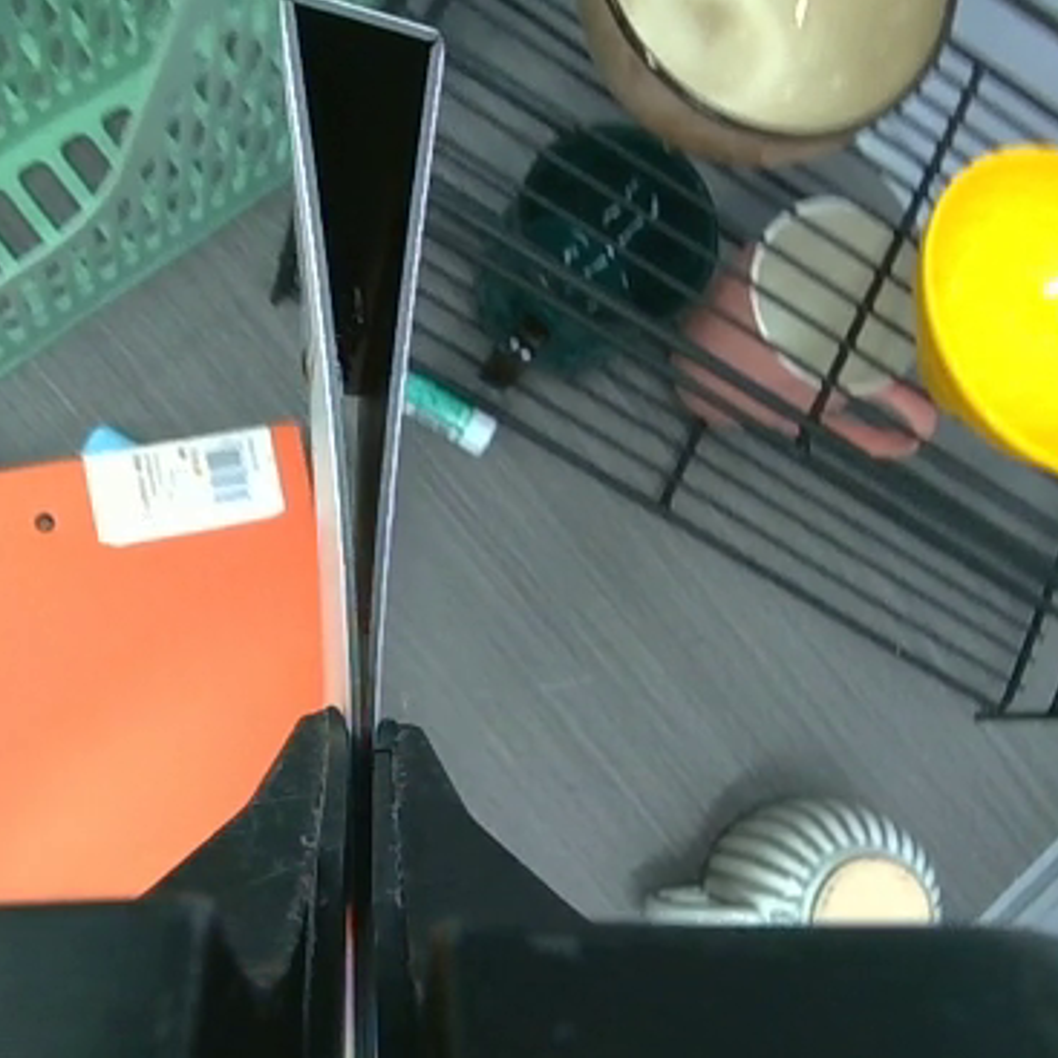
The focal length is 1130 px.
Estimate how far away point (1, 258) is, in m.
0.511
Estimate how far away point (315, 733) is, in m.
0.135
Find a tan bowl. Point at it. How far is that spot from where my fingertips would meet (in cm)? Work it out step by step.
Where the fingertips would meet: at (369, 746), depth ≈ 14.9 cm
Tan bowl: at (753, 41), depth ≈ 42.1 cm
Ahead = object depth - fingertip depth = 42.1 - 14.9 = 27.2 cm
Right of the fingertips ≈ 13.9 cm
Down from the fingertips ≈ -23.2 cm
Straight-line distance = √(ahead² + right² + down²) = √(27.2² + 13.9² + (-23.2)²) = 38.4 cm
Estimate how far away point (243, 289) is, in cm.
53.6
